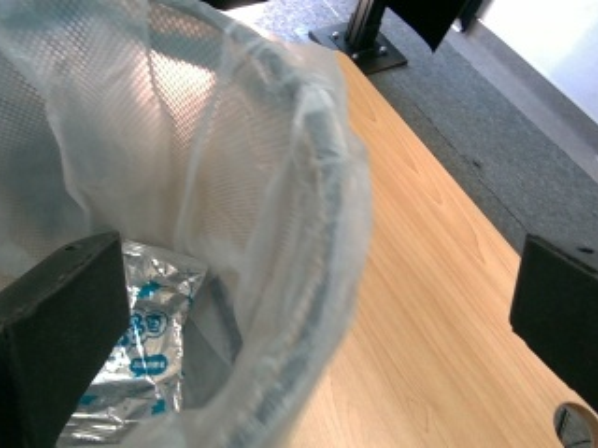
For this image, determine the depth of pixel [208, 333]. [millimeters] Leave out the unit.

365

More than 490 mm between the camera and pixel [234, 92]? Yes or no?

No.

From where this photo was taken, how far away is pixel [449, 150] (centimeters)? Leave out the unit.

144

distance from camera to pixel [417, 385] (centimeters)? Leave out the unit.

39

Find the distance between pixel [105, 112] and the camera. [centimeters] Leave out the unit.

23

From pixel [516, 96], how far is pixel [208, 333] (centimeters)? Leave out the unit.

172

